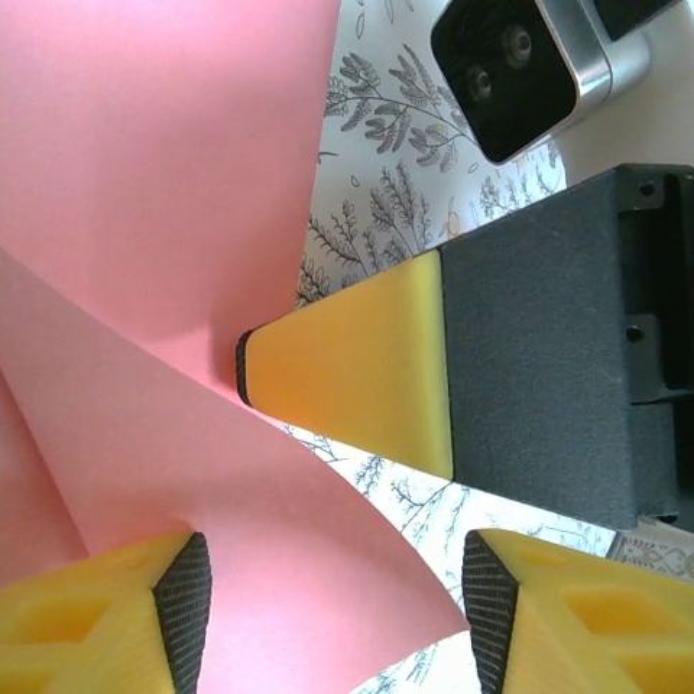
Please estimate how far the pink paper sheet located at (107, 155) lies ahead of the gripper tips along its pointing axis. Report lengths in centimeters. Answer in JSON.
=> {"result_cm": 3.3}
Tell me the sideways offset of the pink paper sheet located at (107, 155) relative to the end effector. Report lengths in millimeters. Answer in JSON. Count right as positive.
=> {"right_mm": -40}
